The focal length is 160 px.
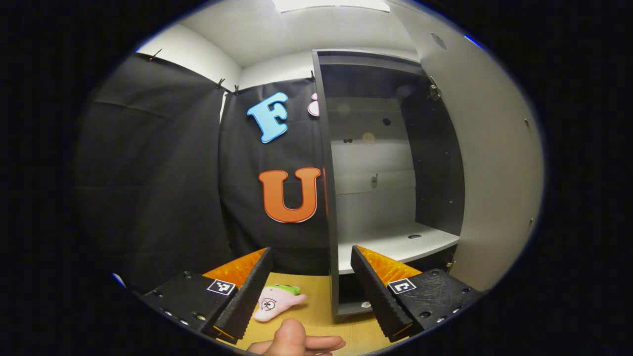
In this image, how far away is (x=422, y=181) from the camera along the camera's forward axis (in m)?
0.504

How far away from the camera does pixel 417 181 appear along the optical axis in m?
0.539

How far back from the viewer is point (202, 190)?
0.681 metres

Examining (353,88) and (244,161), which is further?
(244,161)

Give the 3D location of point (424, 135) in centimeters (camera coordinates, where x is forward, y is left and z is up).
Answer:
(45.4, -39.9, 18.3)

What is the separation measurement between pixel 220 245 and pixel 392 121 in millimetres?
1166

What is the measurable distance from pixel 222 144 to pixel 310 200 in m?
0.675

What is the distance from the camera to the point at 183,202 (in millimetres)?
567

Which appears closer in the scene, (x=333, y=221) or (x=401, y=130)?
(x=333, y=221)

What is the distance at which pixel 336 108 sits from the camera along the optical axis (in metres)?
0.610

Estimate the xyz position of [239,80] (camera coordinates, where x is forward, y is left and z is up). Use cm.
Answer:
(142.6, 96.5, 142.0)

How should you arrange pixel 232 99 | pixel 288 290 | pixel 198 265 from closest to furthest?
pixel 288 290
pixel 198 265
pixel 232 99

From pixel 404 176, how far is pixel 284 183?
0.592 metres

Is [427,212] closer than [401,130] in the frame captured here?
Yes

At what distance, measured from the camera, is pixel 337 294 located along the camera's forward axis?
26.4cm

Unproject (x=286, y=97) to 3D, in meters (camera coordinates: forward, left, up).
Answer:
(0.880, 0.191, 0.607)

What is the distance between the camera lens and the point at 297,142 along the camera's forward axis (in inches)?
33.37

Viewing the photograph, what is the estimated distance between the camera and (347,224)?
0.567 metres

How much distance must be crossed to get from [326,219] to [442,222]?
1.829 feet

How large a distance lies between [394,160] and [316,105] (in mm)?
606

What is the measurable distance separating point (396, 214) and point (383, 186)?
14.6cm

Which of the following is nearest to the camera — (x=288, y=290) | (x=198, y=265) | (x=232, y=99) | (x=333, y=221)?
(x=333, y=221)

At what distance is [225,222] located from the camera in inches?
31.05
